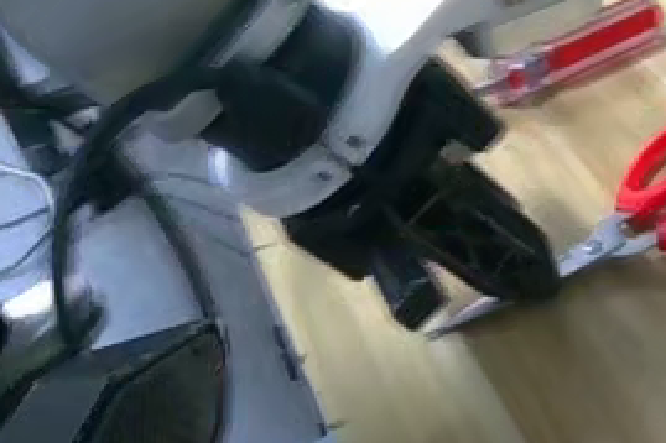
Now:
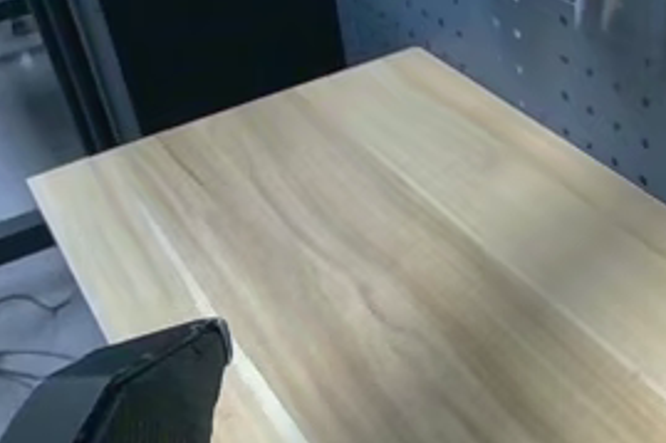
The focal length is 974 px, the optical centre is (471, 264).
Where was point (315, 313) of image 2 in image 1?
hidden
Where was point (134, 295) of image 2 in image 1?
hidden
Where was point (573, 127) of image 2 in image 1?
out of view
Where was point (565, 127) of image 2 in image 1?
out of view
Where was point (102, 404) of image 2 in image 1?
on the gripper
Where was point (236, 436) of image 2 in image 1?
hidden
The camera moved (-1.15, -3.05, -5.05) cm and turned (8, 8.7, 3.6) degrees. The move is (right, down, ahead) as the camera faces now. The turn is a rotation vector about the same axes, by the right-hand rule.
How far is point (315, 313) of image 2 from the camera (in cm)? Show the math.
Same point in image 1: hidden, so can't triangulate
Depth by eye ≈ 47.7 cm
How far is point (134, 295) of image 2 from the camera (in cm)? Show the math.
Same point in image 1: hidden, so can't triangulate
Depth by eye ≈ 50.1 cm
